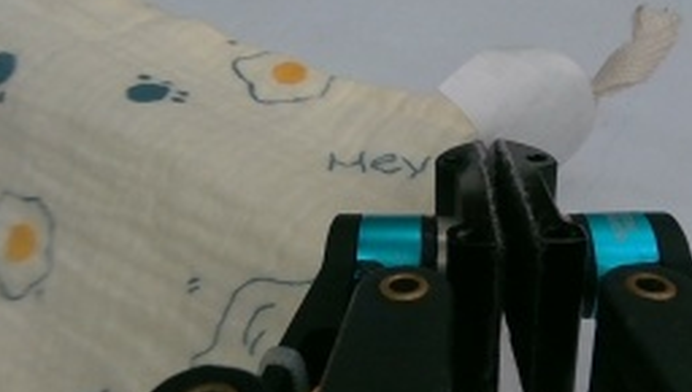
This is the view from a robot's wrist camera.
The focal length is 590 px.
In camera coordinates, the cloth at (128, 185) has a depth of 0.159 m.
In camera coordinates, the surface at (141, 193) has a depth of 0.157 m.
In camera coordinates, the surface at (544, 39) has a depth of 0.202 m.
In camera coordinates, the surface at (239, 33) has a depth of 0.229 m.
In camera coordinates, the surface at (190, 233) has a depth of 0.146 m.
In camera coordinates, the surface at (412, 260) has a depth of 0.082 m.
